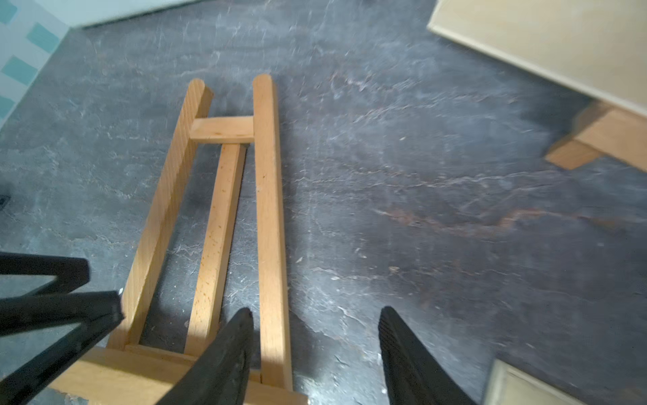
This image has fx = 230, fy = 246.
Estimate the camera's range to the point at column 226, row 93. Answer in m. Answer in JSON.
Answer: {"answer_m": 0.270}
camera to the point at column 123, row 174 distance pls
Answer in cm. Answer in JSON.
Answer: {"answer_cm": 27.0}
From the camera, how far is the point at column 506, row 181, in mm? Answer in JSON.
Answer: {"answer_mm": 187}
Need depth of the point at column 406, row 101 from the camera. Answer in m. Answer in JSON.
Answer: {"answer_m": 0.222}
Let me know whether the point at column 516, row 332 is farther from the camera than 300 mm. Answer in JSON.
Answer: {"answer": false}
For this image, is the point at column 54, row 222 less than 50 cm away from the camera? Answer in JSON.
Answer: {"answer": true}
